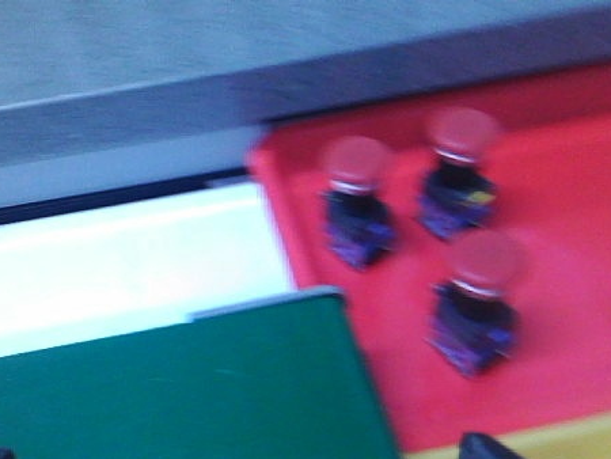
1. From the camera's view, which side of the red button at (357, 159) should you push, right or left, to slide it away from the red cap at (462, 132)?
right
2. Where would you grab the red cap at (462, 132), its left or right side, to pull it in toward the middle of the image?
left
